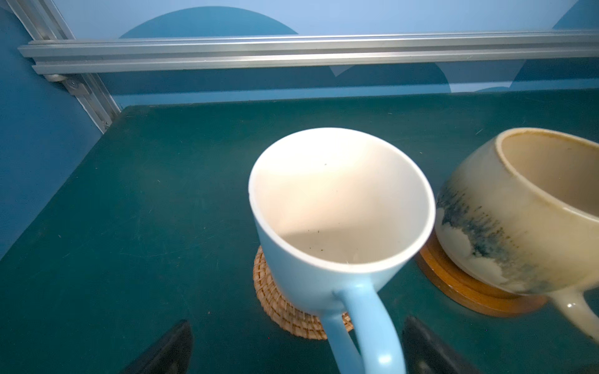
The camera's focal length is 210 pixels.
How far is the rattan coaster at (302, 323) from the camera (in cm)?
15.8
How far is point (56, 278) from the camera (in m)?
0.179
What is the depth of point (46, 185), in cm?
27.2
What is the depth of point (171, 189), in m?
0.242
